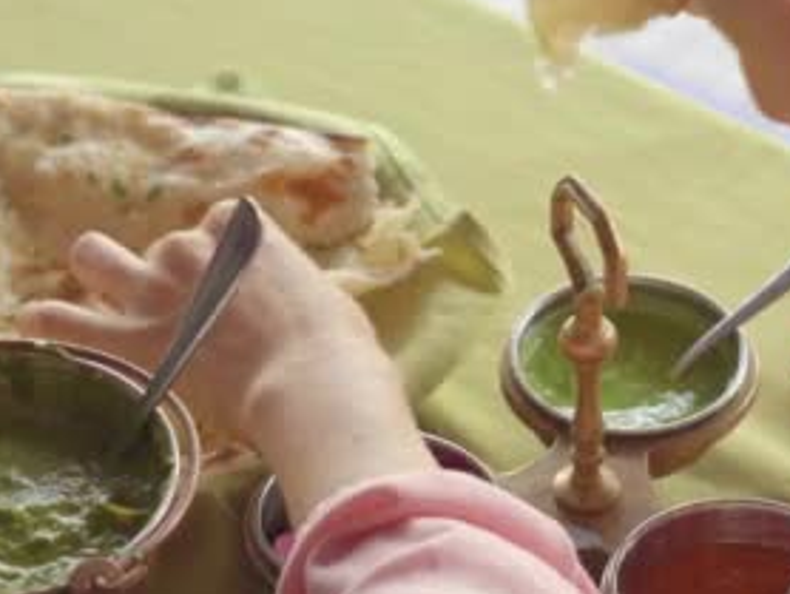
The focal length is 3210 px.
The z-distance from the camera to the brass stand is 1.171 m.
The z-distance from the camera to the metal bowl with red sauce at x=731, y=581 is 1.135 m.
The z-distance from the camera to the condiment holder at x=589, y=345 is 1.150 m.
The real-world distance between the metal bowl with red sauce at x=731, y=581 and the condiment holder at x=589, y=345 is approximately 0.098 m.
